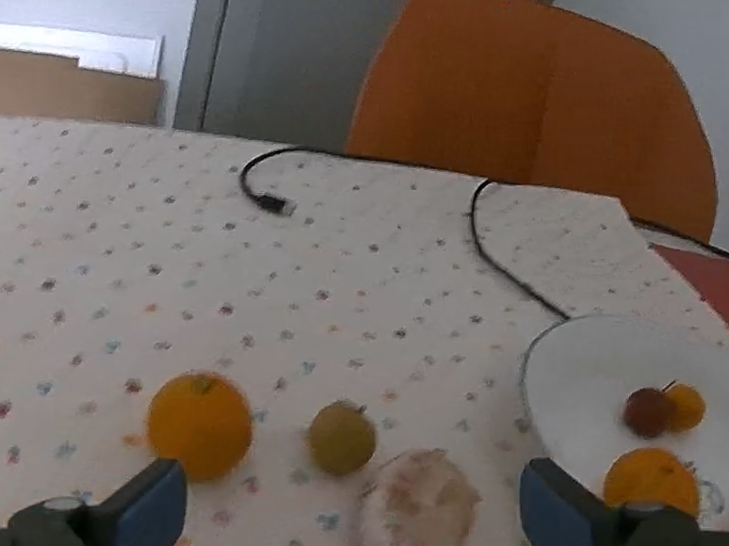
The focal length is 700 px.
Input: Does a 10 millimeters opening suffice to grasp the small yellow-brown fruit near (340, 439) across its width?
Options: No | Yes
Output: No
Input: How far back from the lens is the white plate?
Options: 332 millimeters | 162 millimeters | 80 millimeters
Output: 332 millimeters
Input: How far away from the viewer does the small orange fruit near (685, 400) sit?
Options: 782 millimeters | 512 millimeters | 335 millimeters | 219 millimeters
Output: 335 millimeters
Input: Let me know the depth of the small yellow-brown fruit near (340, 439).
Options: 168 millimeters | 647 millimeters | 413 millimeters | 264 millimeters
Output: 264 millimeters
